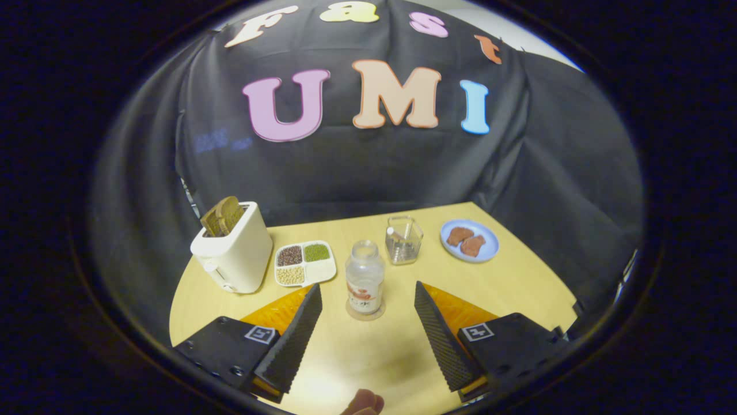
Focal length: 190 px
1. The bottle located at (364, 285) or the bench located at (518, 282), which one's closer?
bottle
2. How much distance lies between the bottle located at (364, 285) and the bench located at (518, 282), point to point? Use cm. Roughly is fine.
44
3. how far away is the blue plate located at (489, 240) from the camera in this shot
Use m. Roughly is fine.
0.52
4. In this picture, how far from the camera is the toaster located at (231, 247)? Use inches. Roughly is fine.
11
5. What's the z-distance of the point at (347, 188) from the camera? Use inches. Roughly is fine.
28
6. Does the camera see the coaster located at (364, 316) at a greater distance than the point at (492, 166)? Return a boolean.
false
